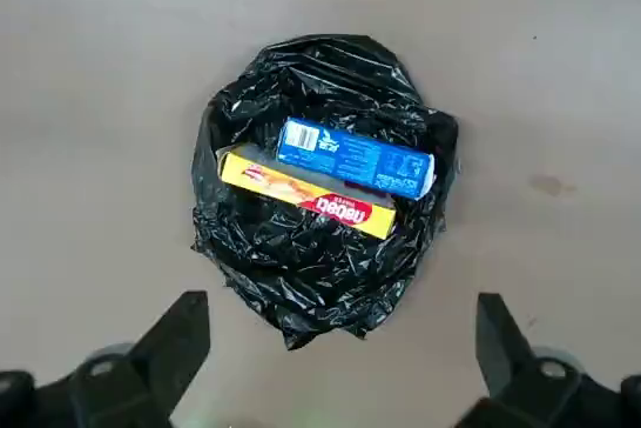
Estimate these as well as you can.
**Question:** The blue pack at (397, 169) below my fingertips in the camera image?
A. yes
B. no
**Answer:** B. no

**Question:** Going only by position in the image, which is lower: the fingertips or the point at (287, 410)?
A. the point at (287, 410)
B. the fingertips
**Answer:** A. the point at (287, 410)

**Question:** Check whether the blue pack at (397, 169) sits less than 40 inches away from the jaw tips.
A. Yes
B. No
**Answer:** A. Yes

